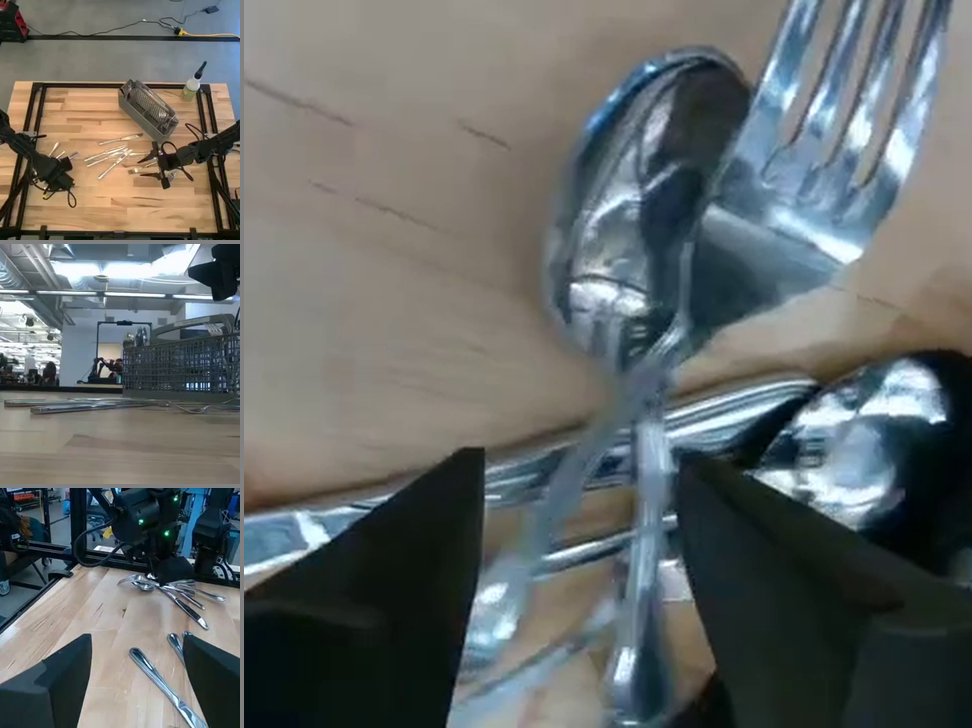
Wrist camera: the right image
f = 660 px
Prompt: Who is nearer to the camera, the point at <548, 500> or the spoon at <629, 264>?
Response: The spoon at <629, 264>, I think.

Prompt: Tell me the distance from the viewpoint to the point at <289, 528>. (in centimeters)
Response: About 13.4cm.

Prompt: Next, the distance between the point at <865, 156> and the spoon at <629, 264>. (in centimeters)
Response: Close to 4.1cm.

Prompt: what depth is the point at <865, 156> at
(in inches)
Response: Roughly 4.4in.

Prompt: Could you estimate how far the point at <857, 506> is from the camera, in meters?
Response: Somewhere near 0.177m.

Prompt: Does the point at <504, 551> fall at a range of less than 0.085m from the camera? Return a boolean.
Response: false

